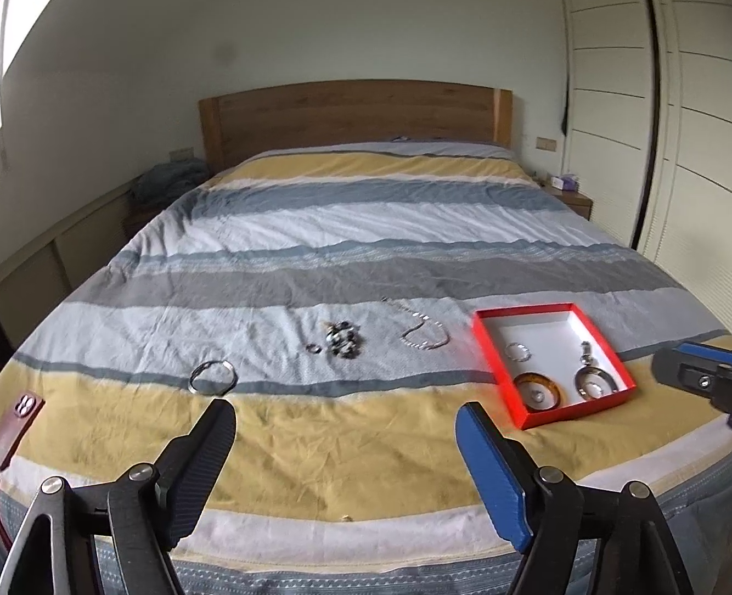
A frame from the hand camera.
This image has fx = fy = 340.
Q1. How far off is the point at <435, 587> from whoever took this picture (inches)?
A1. Roughly 8.0 in.

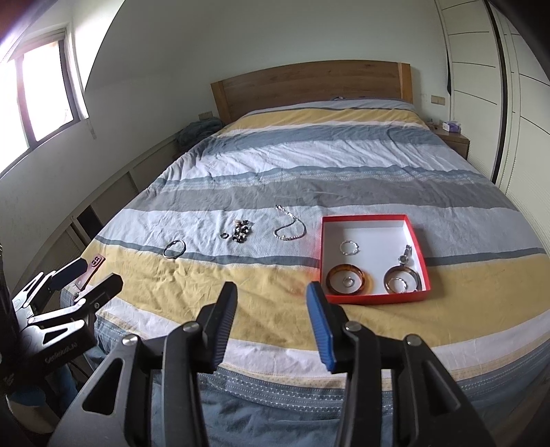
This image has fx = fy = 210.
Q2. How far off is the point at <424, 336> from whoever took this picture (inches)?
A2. Roughly 9.7 in.

